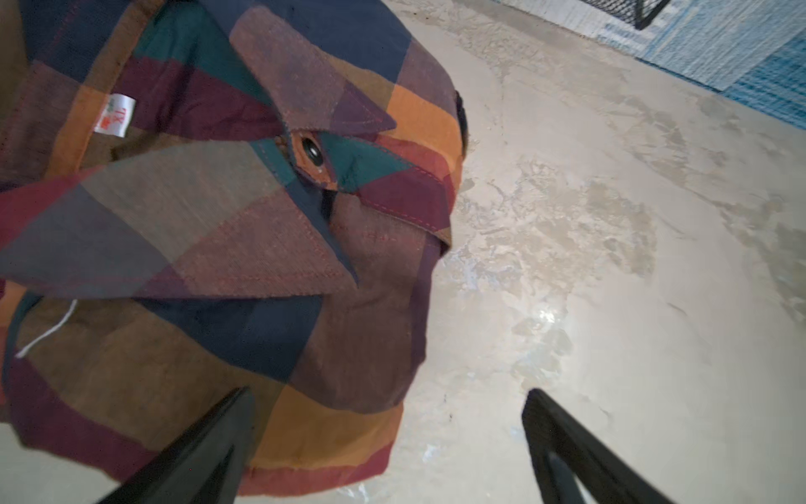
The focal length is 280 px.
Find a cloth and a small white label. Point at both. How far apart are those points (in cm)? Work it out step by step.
Cloth: at (242, 235), depth ≈ 10.9 cm
Small white label: at (119, 109), depth ≈ 14.5 cm
Offset in the image plane ≈ 10.2 cm
Depth offset = 14.5 − 10.9 = 3.6 cm
Distance = √(offset in the image plane² + depth offset²) = √(10.2² + 3.6²) = 10.8 cm
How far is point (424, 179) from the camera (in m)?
0.147
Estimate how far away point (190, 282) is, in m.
0.107
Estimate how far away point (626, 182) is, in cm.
28.7
